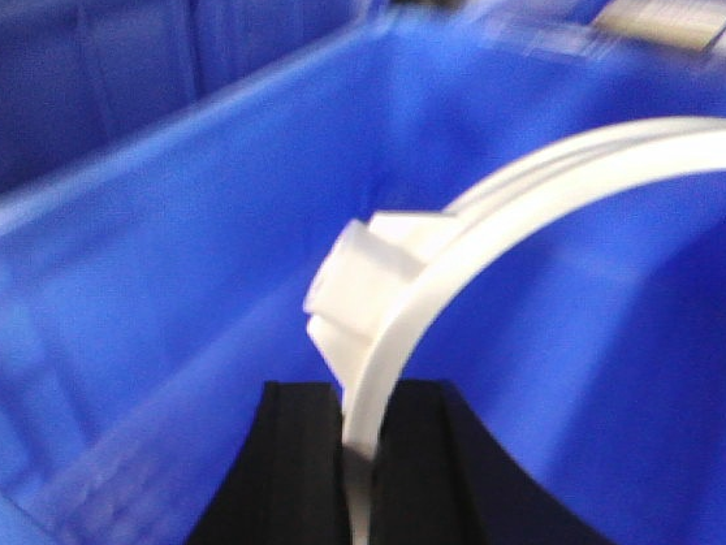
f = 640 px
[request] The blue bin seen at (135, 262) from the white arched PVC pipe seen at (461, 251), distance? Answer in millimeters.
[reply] about 263 mm
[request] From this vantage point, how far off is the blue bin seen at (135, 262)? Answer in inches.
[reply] about 13.2 in
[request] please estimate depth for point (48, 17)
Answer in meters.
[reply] about 0.479 m
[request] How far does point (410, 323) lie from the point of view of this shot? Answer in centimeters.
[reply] about 11.1 cm
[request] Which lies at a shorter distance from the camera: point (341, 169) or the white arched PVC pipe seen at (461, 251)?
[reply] the white arched PVC pipe seen at (461, 251)
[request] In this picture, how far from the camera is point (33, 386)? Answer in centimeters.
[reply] about 31.1 cm
